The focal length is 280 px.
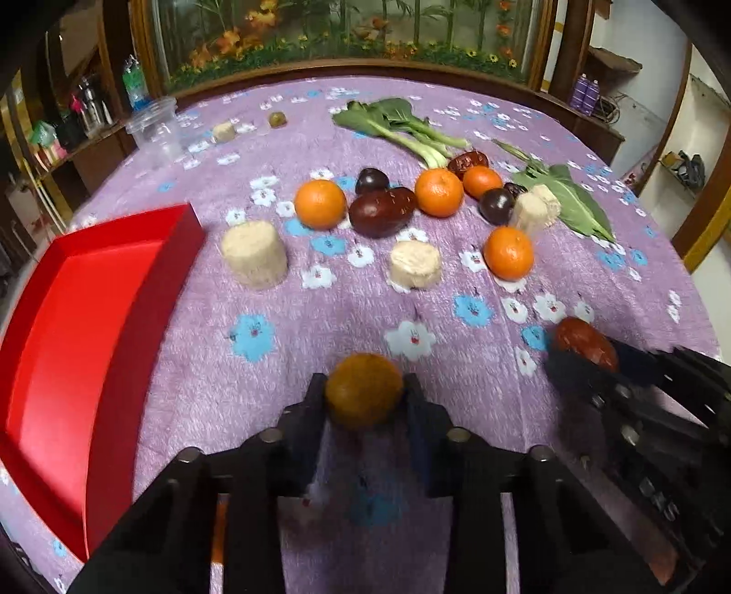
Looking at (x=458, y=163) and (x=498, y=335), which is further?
(x=458, y=163)

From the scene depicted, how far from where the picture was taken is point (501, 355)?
13.6 centimetres

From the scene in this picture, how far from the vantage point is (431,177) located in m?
0.18

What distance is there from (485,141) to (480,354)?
0.31 metres

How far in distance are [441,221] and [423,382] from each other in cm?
12.2

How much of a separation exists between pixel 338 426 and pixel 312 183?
14.8cm

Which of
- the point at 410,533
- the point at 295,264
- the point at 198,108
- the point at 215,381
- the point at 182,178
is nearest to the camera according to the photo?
the point at 410,533

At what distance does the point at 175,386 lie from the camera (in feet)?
0.40

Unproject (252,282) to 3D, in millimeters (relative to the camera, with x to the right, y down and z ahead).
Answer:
(-65, -15, 152)

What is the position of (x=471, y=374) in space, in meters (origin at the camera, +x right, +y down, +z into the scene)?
(0.054, 0.034, 0.132)

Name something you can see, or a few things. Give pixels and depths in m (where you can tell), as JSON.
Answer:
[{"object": "small orange", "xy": [363, 389], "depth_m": 0.101}, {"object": "red tray", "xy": [114, 293]}]

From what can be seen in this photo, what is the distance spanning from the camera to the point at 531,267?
0.518 ft

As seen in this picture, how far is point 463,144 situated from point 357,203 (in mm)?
184

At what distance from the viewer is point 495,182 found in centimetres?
19.5

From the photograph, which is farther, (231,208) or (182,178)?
(182,178)

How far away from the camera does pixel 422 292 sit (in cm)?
15.9

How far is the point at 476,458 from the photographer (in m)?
0.07

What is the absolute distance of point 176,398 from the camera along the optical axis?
11.9cm
